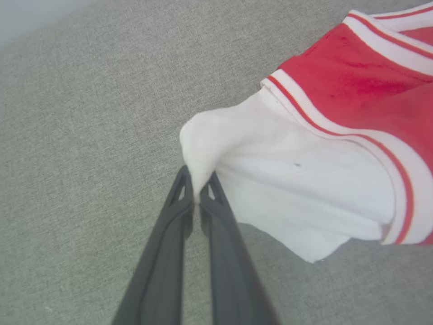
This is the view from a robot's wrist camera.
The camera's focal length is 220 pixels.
Along the viewing direction, how far away is point x=110, y=197? Report lengths in cm. Return JSON. -> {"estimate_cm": 15.7}
Depth of point x=42, y=308 from the viewer? Report lengths in cm. Return JSON. -> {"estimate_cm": 14.4}
So how far away from us is the garment near x=369, y=90 in this picture? Report lengths in cm. Return JSON. -> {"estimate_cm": 15.3}
From where this photo was taken, how far away is point x=18, y=309? Report lengths in cm. Return JSON. -> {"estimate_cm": 14.6}
Given point x=30, y=16 and point x=333, y=60, return the one closer to the camera. Return JSON. -> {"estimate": "point x=333, y=60"}
